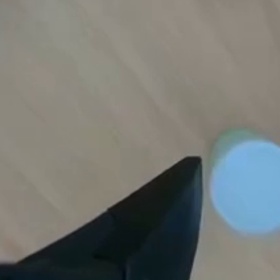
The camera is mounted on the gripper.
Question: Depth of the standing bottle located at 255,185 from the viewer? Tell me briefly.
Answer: Looking through the camera, the standing bottle located at 255,185 is about 116 mm away.

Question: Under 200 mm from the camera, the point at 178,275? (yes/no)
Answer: yes

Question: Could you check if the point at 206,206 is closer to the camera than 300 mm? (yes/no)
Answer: yes

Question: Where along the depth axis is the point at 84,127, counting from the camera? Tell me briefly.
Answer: Seen from the camera, the point at 84,127 lies at a depth of 184 mm.

